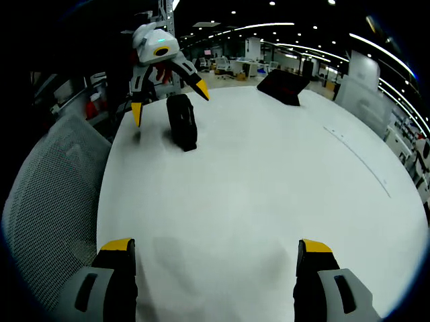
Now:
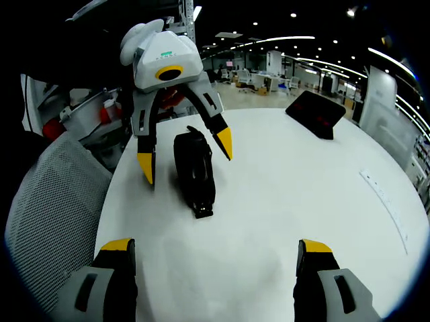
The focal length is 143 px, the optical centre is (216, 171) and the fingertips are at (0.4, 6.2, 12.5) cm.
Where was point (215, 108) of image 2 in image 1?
[191, 70]
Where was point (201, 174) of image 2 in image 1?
[186, 116]
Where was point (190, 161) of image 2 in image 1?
[179, 108]
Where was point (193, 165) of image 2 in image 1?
[181, 110]
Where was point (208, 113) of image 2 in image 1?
[187, 73]
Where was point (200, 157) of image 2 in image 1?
[185, 105]
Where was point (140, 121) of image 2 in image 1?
[135, 83]
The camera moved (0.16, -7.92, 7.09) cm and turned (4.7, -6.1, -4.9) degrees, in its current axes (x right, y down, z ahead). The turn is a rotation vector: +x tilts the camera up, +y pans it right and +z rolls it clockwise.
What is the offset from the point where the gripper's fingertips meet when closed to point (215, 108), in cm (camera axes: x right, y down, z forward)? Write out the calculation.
Same point in image 1: (191, 70)
Lens distortion: too large to triangulate
Estimated depth: about 17.8 cm
Right of the camera: about -0.1 cm
Down from the camera: about -8.4 cm
Offset = (right, down, depth) - fingertips = (-0.1, -8.4, 17.8) - (0.4, 6.2, 12.5) = (-0.5, -14.6, 5.3) cm
Between the fingers? no
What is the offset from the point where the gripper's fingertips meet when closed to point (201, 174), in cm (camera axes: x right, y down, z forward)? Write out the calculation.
Same point in image 1: (186, 116)
Lens distortion: too large to triangulate
Estimated depth: about 17.3 cm
Right of the camera = (x - centre x) * depth / focal length = (201 - 216) * 17.3 / 143 = -1.8 cm
Down from the camera = (y - centre y) * depth / focal length = (174 - 171) * 17.3 / 143 = 0.4 cm
Offset = (right, down, depth) - fingertips = (-1.8, 0.4, 17.3) - (0.4, 6.2, 12.5) = (-2.2, -5.8, 4.8) cm
Between the fingers? no
